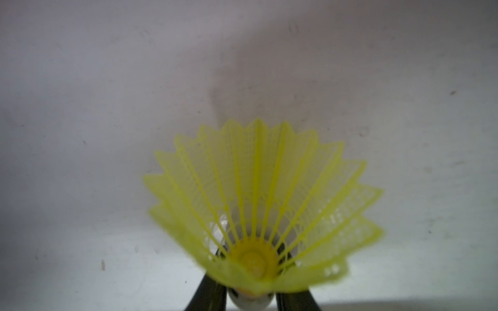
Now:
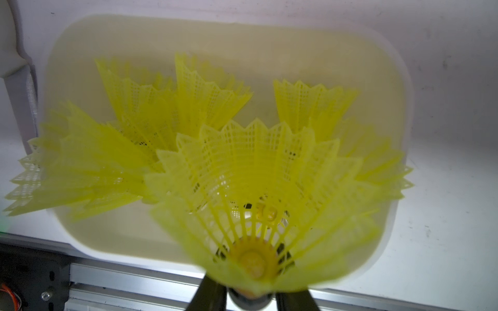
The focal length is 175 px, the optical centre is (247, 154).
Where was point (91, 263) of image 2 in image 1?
out of view
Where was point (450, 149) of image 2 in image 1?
out of view
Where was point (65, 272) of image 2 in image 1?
out of view
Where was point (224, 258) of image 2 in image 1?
moved
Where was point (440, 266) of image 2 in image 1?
out of view
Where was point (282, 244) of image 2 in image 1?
moved
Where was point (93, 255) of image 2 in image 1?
out of view
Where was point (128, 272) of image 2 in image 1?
out of view
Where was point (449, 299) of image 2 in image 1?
out of view
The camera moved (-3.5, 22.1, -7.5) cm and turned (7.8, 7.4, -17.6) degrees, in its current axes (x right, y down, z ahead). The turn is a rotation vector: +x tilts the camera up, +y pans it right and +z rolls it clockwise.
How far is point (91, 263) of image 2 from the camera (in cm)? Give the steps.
Same point in image 1: out of view, so can't triangulate
Depth: about 20.2 cm
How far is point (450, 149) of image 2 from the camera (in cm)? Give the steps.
Same point in image 1: out of view, so can't triangulate
Depth: about 17.1 cm
